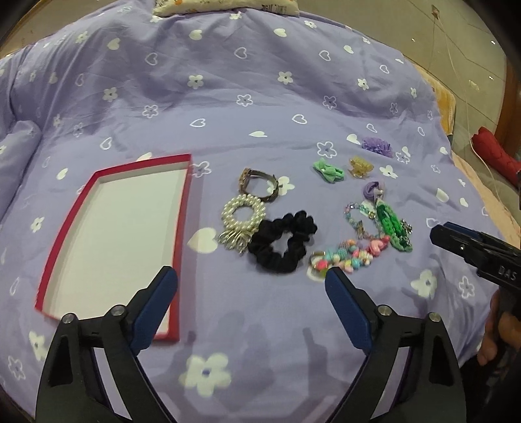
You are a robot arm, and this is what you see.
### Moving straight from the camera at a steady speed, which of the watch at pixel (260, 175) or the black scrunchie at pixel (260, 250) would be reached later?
The watch.

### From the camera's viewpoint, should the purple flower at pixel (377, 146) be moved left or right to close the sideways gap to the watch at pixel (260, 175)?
Left.

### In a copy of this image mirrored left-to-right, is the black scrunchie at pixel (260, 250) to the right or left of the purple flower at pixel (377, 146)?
Right.

